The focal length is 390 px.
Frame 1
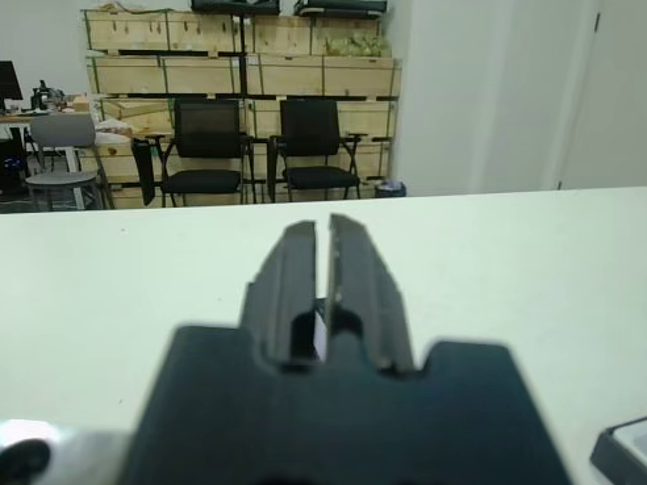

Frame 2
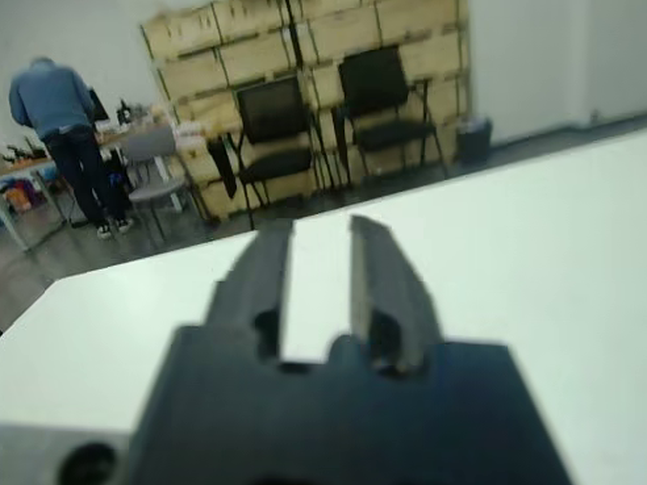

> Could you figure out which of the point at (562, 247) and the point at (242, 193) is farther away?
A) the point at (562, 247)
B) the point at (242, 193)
B) the point at (242, 193)
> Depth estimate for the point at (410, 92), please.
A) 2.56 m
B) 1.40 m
A) 2.56 m
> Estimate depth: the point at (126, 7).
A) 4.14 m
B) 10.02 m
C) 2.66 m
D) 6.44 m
C) 2.66 m
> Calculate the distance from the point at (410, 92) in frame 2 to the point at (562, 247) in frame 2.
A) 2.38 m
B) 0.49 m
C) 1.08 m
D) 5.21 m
A) 2.38 m
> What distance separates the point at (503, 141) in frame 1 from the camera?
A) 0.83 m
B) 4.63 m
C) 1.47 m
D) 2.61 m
D) 2.61 m
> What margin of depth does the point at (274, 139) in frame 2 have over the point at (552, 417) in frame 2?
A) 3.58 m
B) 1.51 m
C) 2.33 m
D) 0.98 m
C) 2.33 m
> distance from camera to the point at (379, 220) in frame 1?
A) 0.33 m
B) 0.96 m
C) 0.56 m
C) 0.56 m
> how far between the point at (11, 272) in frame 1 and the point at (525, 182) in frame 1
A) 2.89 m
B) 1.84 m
A) 2.89 m
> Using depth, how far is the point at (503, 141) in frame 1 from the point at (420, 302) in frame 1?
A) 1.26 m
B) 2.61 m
B) 2.61 m
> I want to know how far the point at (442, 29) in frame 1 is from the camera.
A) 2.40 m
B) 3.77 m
A) 2.40 m
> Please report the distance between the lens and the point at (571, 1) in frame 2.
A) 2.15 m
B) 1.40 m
A) 2.15 m
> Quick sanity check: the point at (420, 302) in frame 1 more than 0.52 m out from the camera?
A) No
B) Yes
A) No
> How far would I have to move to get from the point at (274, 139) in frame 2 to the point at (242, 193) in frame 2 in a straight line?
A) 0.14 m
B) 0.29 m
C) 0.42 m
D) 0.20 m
C) 0.42 m
